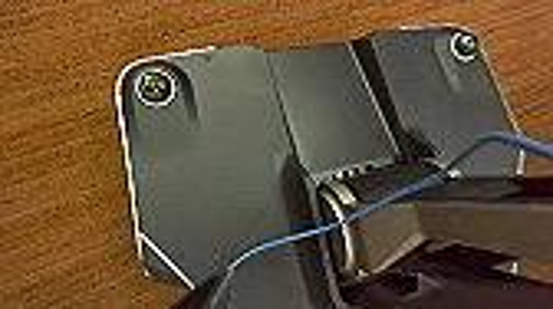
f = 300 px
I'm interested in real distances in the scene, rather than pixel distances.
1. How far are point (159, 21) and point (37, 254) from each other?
Straight line: 58.0 centimetres.
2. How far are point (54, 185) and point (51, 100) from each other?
Straight line: 18.6 centimetres.
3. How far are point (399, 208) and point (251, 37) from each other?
Straight line: 62.3 centimetres.
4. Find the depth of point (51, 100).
The depth is 61.4 centimetres.
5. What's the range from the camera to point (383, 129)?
Approximately 52.4 centimetres.
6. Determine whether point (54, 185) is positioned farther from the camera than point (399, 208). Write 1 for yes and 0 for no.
1
